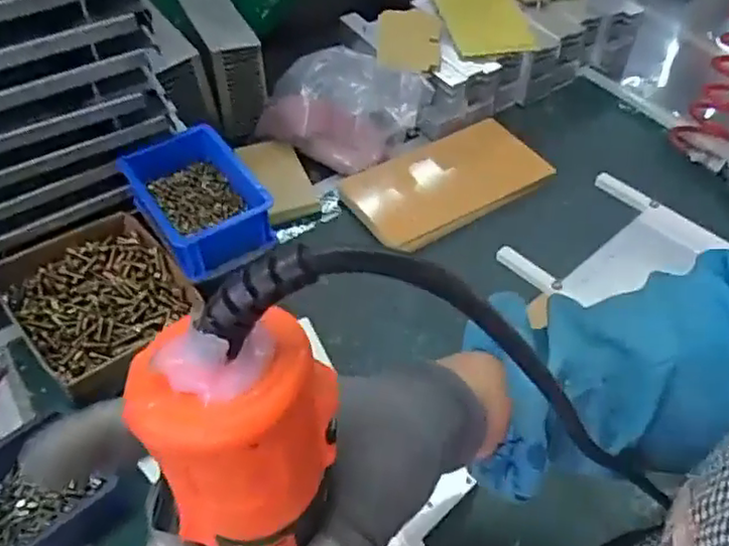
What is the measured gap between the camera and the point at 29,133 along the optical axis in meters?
0.59

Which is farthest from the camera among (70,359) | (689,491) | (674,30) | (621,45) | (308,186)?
(674,30)

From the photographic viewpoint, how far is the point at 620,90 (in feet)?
2.90

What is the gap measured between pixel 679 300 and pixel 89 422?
27.6 cm

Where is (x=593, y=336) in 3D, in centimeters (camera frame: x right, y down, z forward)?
(10.9, 3.0, 30.9)

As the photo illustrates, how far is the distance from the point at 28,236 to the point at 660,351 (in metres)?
0.59

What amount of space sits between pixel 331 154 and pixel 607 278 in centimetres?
34.6

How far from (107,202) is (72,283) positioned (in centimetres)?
8.7

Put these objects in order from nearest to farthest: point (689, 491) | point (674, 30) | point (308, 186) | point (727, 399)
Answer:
1. point (689, 491)
2. point (727, 399)
3. point (308, 186)
4. point (674, 30)

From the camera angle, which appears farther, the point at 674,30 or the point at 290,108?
the point at 674,30

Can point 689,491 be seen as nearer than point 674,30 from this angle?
Yes

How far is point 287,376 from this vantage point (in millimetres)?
153

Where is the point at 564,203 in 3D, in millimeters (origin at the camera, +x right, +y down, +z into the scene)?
(225, -78, 737)

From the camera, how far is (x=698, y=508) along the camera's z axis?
0.24 metres

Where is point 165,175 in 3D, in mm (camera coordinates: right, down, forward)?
(-205, -100, 686)

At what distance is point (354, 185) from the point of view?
739mm

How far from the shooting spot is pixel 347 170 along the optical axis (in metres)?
0.77

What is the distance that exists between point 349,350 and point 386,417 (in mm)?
368

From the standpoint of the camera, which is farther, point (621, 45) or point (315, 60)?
point (621, 45)

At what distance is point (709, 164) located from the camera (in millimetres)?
762

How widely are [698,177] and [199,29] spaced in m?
0.60

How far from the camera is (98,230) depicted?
0.67 m

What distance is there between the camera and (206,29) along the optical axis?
0.77 meters
